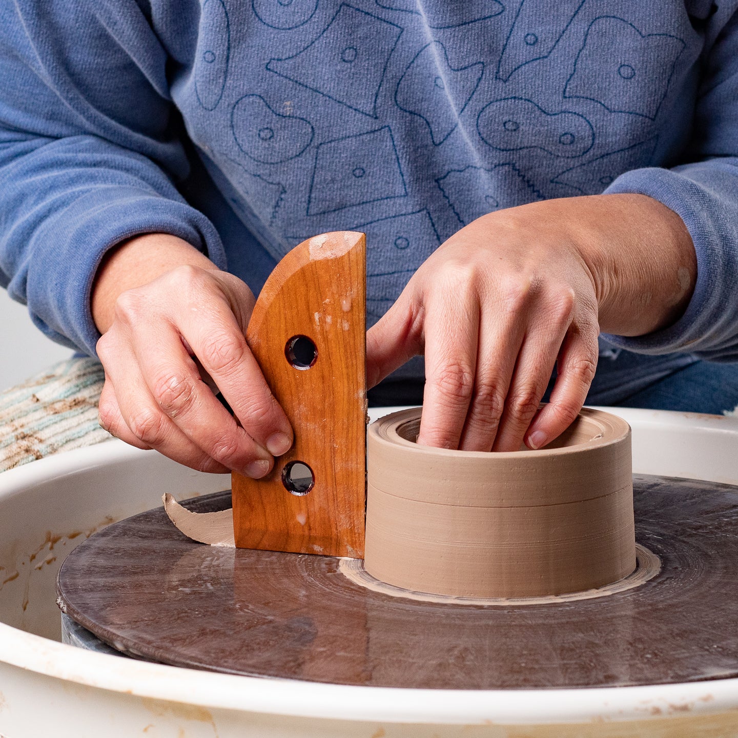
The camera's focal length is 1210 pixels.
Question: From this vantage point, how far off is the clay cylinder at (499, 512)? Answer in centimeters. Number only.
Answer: 53.2

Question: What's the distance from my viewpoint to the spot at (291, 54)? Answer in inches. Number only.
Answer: 31.6

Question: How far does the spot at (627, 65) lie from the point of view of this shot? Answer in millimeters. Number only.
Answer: 781

